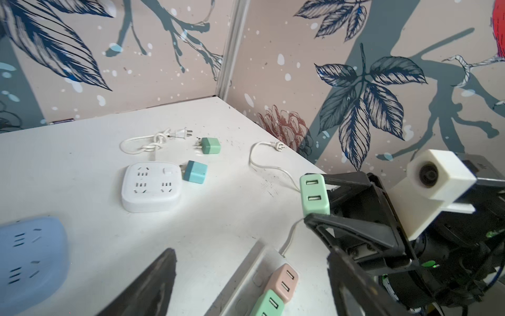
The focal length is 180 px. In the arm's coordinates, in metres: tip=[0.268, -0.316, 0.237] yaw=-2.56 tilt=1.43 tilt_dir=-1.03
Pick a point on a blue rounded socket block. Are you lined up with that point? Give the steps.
Blue rounded socket block: pixel (195, 172)
Spot straight below the gripper: below the picture
Offset right in the picture ≈ -0.063 m
Offset up in the picture ≈ 0.251 m
Picture right, in the arm's axes = (cos(yaw), sin(yaw)) = (cos(-2.56), sin(-2.56)) = (-0.836, -0.549)
Picture up, in the arm's axes = (-sin(yaw), cos(yaw)) = (0.549, -0.836)
Move = offset right × picture right + offset up × picture up = -0.063 × (-0.836, -0.549) + 0.251 × (0.549, -0.836) = (0.190, -0.175) m
Target = tip + move = (0.268, -0.316) + (0.190, -0.175) = (0.458, -0.491) m
Distance to move = √(0.190² + (-0.175)²) = 0.258 m
Lined up (within 0.02 m)? 0.258 ≥ 0.02, so no
